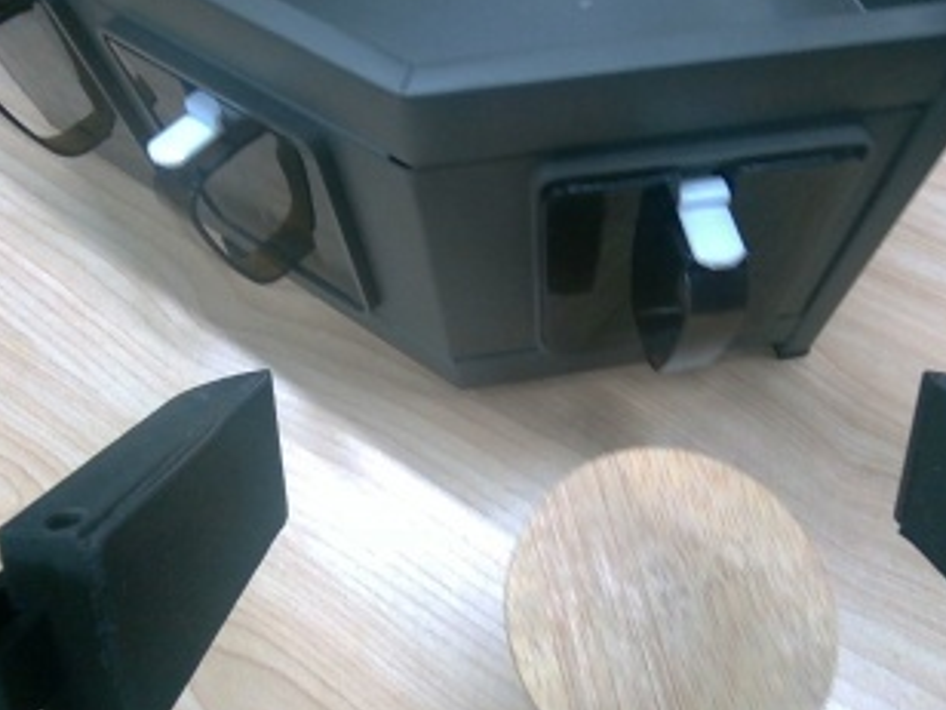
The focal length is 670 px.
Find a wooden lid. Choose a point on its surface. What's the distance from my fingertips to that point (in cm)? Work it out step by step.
Where the fingertips would meet: at (583, 389), depth ≈ 11.2 cm
Wooden lid: at (671, 585), depth ≈ 13.5 cm
Ahead = object depth - fingertip depth = 13.5 - 11.2 = 2.3 cm
Right of the fingertips ≈ 2.0 cm
Down from the fingertips ≈ 4.1 cm
Distance = sqrt(ahead^2 + right^2 + down^2) = sqrt(2.3^2 + 2.0^2 + 4.1^2) = 5.1 cm
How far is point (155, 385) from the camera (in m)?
0.254
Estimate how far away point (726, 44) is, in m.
0.138
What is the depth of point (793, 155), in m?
0.158
